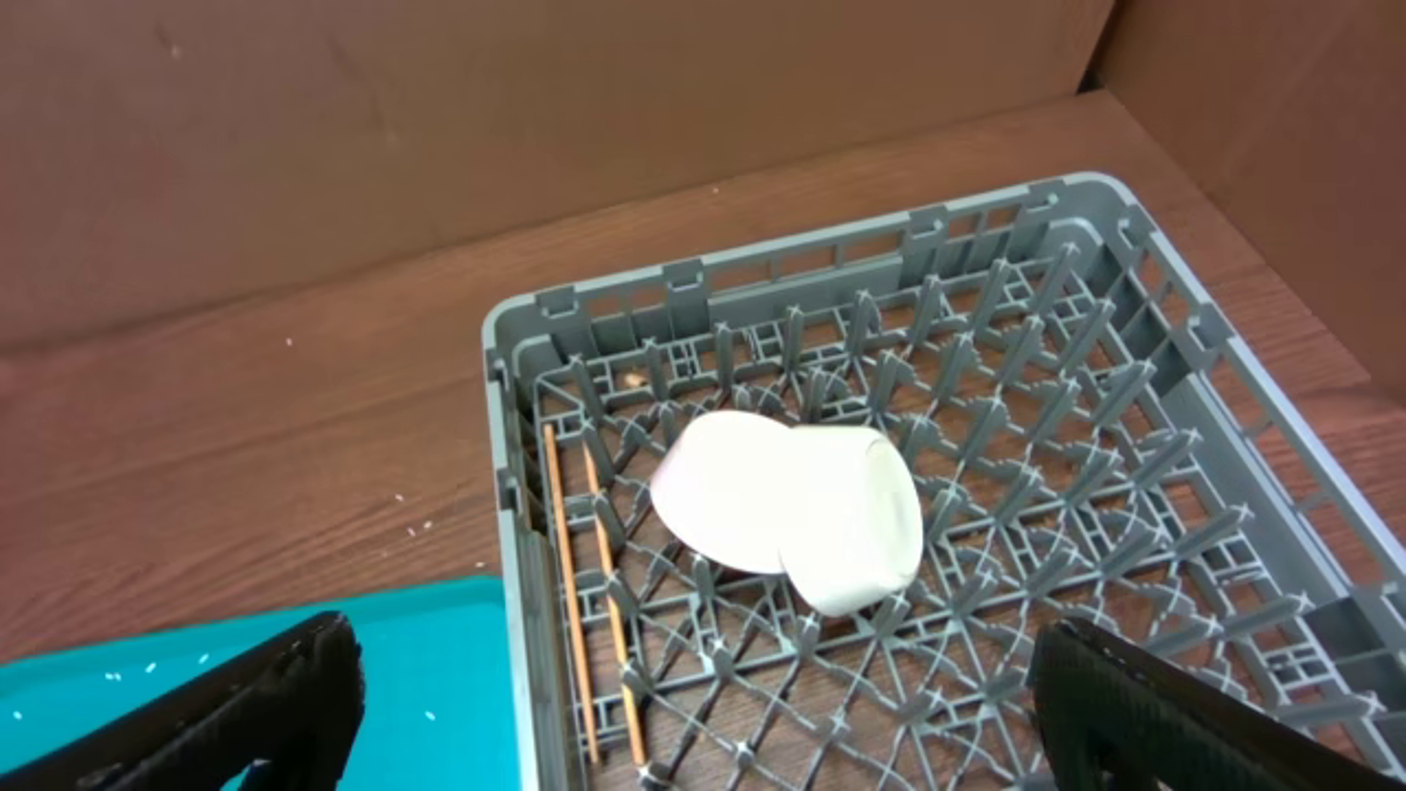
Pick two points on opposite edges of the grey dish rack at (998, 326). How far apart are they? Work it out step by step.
Actual size ~ 49.2 cm
Edges: (500, 497), (1341, 471)
Size in pixels = sqrt((1341 - 500)**2 + (497 - 471)**2) = 841 px
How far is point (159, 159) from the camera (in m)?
0.54
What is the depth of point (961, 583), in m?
0.47
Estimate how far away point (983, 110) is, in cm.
71.5
